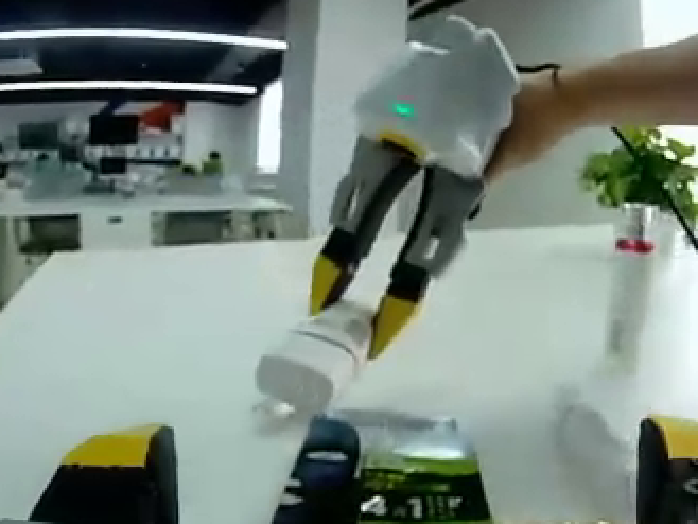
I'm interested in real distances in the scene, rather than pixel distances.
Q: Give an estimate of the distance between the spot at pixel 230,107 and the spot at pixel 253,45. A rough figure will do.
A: 0.8 metres
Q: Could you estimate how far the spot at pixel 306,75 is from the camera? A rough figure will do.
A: 2.9 metres
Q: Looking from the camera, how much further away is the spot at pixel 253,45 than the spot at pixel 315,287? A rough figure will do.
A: 4.3 metres
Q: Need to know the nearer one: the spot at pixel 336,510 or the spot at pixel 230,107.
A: the spot at pixel 336,510
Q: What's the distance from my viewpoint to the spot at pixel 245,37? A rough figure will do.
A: 4.3 metres
